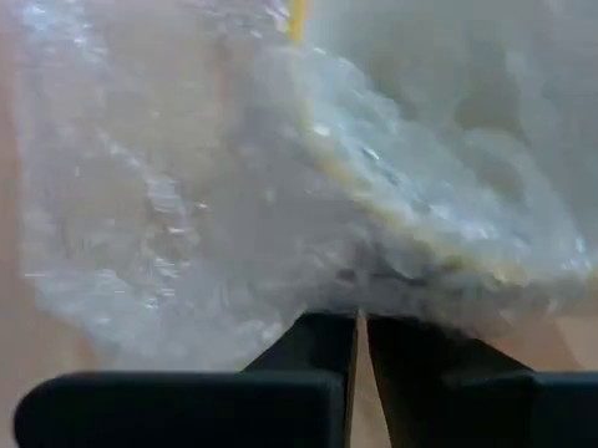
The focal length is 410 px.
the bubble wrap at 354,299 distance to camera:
9 centimeters.
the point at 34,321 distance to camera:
16 centimeters.
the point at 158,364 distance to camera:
15 centimeters.
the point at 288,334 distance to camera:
7 centimeters.
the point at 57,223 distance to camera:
17 centimeters.
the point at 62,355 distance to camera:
16 centimeters.
